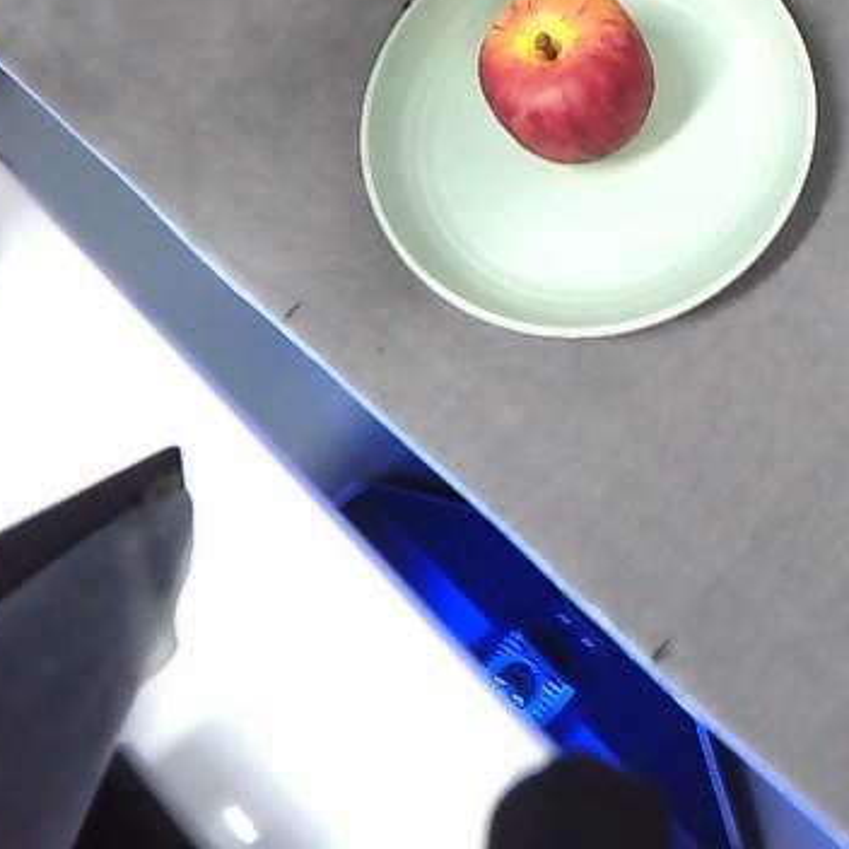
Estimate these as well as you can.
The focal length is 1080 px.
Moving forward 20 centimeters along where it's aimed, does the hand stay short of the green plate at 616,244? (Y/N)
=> Y
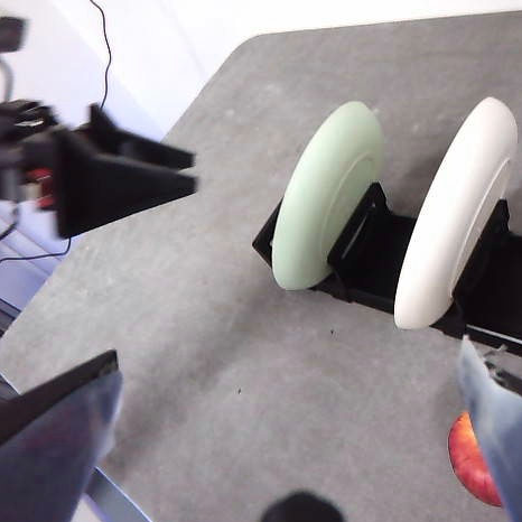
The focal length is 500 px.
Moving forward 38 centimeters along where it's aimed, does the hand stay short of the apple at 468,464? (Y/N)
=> N
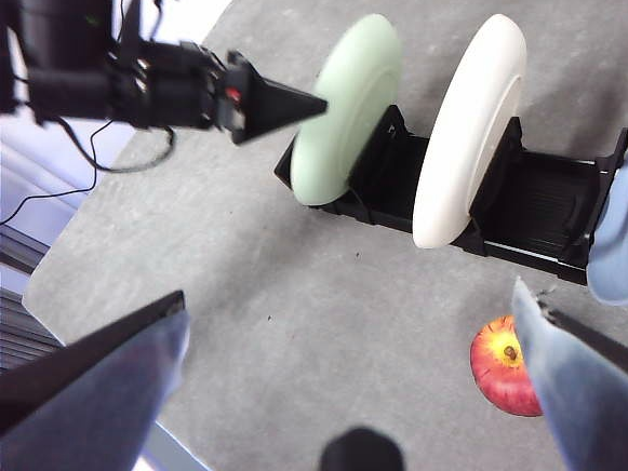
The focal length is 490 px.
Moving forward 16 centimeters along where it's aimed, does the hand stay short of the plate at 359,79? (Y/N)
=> Y
